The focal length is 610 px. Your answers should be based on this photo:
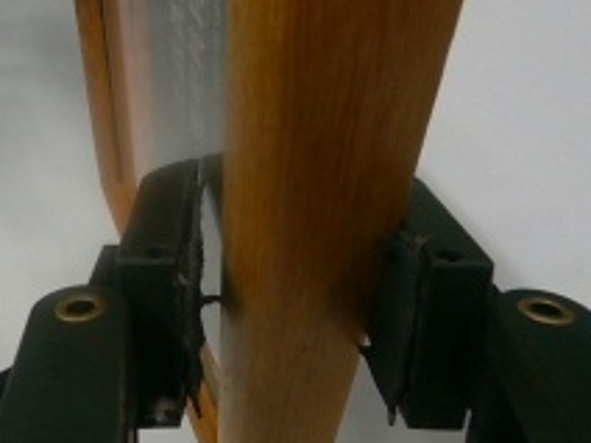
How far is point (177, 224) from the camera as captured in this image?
0.262ft

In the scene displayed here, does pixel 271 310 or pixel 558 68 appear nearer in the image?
pixel 271 310

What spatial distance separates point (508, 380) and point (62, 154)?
0.221m

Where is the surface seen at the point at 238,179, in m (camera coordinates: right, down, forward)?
(-0.007, -0.005, 0.070)

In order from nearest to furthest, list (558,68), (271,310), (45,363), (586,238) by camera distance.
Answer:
1. (45,363)
2. (271,310)
3. (586,238)
4. (558,68)

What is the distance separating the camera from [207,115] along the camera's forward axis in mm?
78

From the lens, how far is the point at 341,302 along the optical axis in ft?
0.281

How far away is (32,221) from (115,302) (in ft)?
0.587

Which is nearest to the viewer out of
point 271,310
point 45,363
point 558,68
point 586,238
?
point 45,363

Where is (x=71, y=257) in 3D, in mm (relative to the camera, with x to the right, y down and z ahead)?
(-84, 14, 218)

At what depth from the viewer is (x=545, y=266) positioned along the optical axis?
0.741ft

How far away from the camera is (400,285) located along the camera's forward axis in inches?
3.19

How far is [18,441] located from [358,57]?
48 millimetres

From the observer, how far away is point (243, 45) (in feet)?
0.199

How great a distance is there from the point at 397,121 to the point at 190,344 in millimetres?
38

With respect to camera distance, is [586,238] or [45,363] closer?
[45,363]

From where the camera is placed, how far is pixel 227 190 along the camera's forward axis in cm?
7.3

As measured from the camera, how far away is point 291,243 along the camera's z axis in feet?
0.245

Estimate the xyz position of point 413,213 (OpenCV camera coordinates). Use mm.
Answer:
(16, -1, 87)

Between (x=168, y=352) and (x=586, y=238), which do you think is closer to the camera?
(x=168, y=352)

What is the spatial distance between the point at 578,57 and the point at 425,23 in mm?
263

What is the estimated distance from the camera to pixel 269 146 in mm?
65
